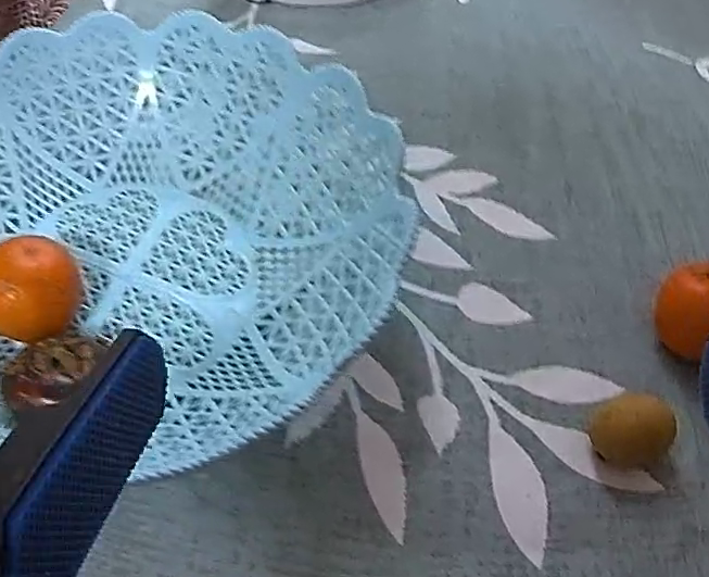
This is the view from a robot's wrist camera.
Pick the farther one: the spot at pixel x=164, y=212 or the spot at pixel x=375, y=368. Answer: spot at pixel x=164, y=212
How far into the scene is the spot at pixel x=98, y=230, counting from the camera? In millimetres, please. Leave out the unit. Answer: 267
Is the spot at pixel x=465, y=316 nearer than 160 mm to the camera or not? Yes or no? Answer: no
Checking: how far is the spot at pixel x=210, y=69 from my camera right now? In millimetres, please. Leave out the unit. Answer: 284
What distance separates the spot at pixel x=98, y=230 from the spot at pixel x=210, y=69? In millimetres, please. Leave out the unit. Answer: 88
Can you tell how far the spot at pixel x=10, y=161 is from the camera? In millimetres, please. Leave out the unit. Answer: 265
